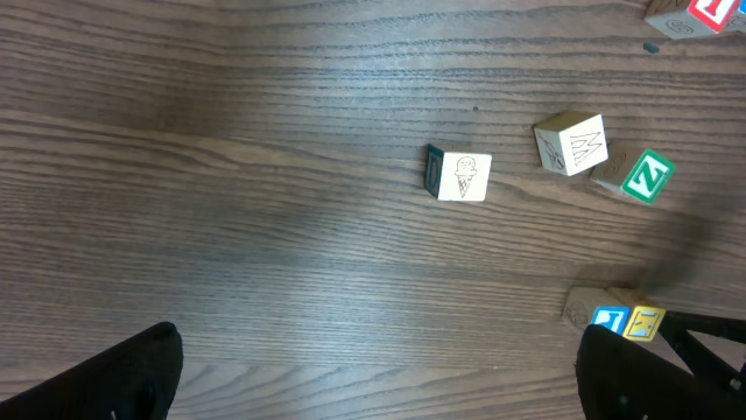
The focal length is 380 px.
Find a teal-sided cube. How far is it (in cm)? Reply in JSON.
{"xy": [635, 173], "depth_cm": 24.5}
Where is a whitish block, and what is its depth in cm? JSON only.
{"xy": [457, 173], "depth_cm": 22.4}
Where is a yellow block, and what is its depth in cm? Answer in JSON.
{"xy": [646, 319], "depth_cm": 28.6}
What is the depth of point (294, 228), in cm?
24.8
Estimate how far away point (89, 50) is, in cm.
19.7
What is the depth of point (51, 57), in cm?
19.5
